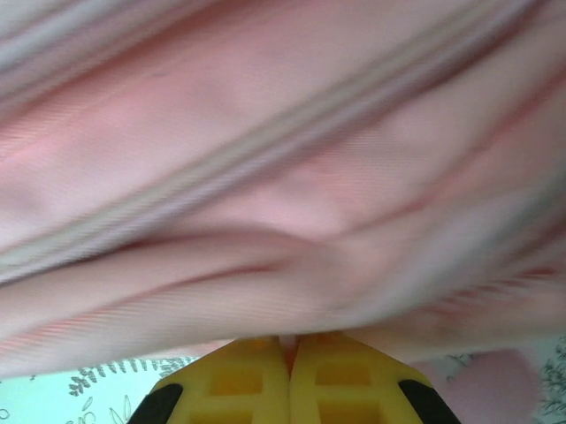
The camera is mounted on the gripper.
How far off is the spot at [172, 180] from whoever took this picture? Report lengths in cm.
Answer: It's 9.1cm away.
What distance separates the spot at [219, 206] from the camera? Report lengths in cm.
Answer: 9.4cm from the camera.
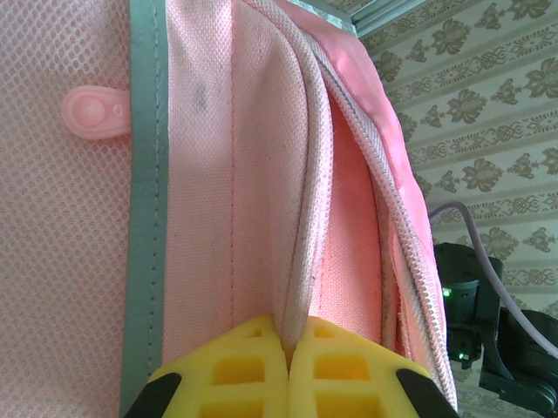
How far off is the spot at [507, 184] from whoever took this picture? Report lengths in cm.
Answer: It's 64.6cm away.
What distance separates the spot at [284, 339] from the camera? Report lengths in cm.
Answer: 7.7cm from the camera.
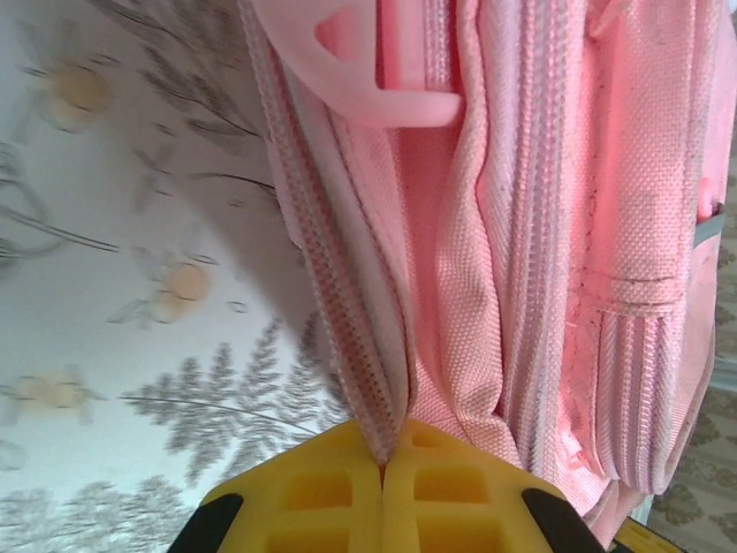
How far off is the spot at [327, 88] from whoever took this picture? Report lengths in cm.
Answer: It's 7.3cm away.
What distance separates the spot at [85, 298] from the camera? Report lengths in cm.
Answer: 11.9cm from the camera.
